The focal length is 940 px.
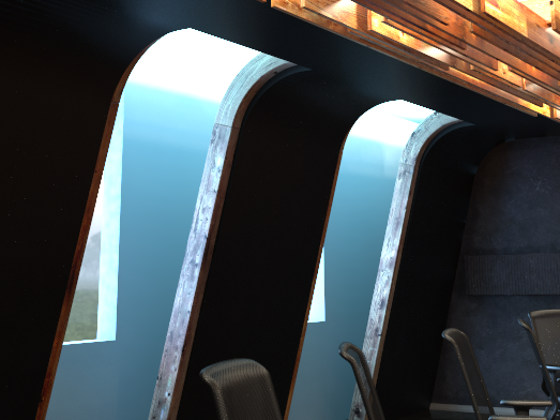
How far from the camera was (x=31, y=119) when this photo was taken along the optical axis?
559 centimetres

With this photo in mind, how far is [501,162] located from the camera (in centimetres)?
1121

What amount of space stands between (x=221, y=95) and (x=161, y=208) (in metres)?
1.42

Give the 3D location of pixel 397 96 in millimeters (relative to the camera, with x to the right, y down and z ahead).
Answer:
(1028, -974, 8151)

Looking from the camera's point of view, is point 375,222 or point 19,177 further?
point 375,222

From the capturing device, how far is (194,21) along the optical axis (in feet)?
18.4

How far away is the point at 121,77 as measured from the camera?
6116mm

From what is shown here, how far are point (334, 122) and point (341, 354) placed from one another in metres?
4.28

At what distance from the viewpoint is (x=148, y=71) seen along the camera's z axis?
8.25 m

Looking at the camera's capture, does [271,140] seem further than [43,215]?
Yes

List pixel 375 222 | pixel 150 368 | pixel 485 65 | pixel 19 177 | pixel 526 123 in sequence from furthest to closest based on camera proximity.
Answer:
pixel 375 222 > pixel 526 123 > pixel 150 368 > pixel 485 65 > pixel 19 177

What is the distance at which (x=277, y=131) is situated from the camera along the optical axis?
7.72m

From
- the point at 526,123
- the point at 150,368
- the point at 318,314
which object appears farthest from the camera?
the point at 318,314

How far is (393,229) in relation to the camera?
10.1 m

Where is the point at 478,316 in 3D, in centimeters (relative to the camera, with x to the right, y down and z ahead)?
(231, 121, 1132)

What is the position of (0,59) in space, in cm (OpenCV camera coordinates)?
(-158, -84, 527)

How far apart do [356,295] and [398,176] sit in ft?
5.85

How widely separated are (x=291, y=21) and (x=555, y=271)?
6.26m

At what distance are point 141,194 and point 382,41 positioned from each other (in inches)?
127

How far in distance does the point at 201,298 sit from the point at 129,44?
2342 millimetres

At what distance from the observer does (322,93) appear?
25.4 ft

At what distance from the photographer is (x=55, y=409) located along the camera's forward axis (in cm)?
730
